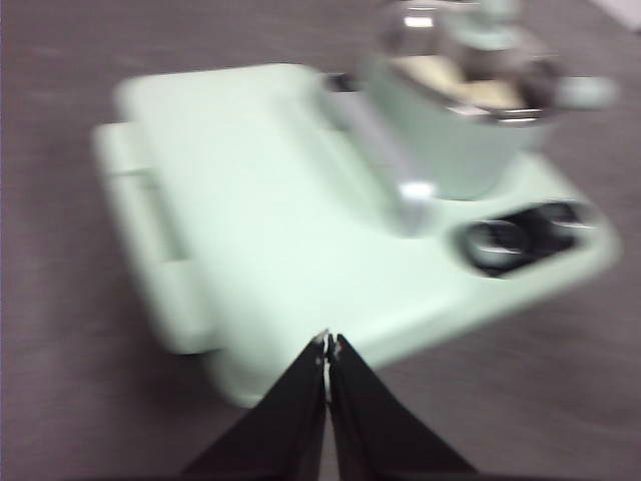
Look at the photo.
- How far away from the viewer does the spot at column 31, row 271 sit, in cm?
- 33.1 cm
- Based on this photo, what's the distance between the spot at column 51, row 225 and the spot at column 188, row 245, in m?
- 0.156 m
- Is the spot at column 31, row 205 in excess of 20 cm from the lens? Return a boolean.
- True
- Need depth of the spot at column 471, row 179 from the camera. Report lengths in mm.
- 365 mm
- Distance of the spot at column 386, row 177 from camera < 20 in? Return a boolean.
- True
